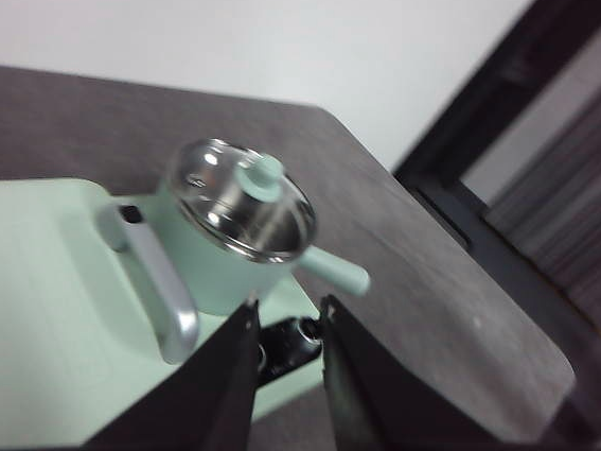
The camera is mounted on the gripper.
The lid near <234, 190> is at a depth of 44 cm.
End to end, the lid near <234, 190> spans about 15 cm.
